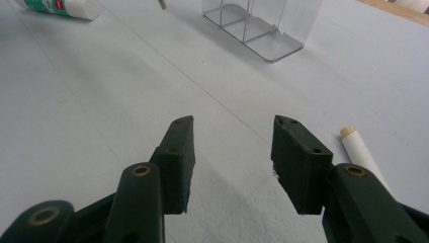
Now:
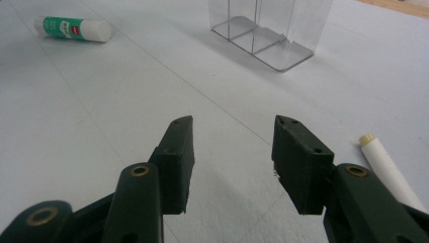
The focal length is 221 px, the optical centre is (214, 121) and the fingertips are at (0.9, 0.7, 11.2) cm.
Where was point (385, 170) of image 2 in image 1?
[362, 161]
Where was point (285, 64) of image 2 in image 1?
[275, 55]
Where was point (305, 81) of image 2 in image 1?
[293, 73]
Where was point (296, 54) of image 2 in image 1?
[287, 45]
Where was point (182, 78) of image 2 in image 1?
[172, 62]
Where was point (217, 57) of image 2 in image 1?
[207, 43]
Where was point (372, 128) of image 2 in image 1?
[353, 121]
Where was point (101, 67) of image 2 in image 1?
[87, 46]
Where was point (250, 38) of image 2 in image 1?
[242, 27]
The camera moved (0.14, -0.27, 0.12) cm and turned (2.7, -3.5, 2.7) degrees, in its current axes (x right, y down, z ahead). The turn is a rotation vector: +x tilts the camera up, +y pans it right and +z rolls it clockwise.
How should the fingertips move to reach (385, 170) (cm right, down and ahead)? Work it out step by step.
Same point in image 1: (362, 161)
Lens distortion: small
Without the rotation = (362, 161) rotated by (-2.7, 3.5, -2.7) degrees = (386, 166)
Disparity in y = 166 - 170 = -4 px, too small to triangulate
Estimated depth ≈ 14.2 cm
Right of the camera ≈ 11.2 cm
Down from the camera ≈ 3.2 cm
Offset = (right, down, depth) - fingertips = (11.2, 3.2, 14.2) - (0.9, 0.7, 11.2) = (10.3, 2.5, 3.0) cm
If I closed now, would that point be between the fingertips? no
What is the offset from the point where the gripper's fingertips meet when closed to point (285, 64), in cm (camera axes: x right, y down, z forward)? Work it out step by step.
Same point in image 1: (275, 55)
Lens distortion: small
Without the rotation = (275, 55) rotated by (-2.7, 3.5, -2.7) degrees = (286, 62)
Disparity in y = 62 - 64 = -2 px, too small to triangulate
Estimated depth ≈ 22.2 cm
Right of the camera ≈ 7.3 cm
Down from the camera ≈ -5.7 cm
Offset = (right, down, depth) - fingertips = (7.3, -5.7, 22.2) - (0.9, 0.7, 11.2) = (6.4, -6.4, 11.0) cm
If I closed now, would that point be between the fingertips? no
